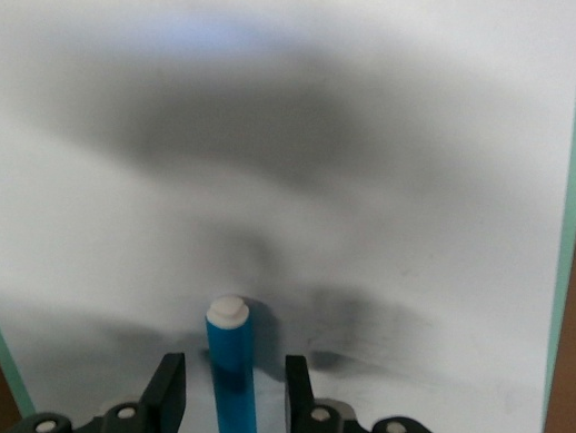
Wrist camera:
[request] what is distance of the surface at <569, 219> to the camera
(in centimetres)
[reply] 15.0 centimetres.
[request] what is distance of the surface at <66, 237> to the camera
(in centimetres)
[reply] 15.0 centimetres.
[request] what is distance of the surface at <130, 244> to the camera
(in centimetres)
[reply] 15.1 centimetres.
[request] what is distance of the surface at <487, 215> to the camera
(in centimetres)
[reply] 14.9 centimetres.
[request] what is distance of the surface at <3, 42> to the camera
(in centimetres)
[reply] 12.7 centimetres.
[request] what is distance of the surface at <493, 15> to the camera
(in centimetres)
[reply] 12.7 centimetres.
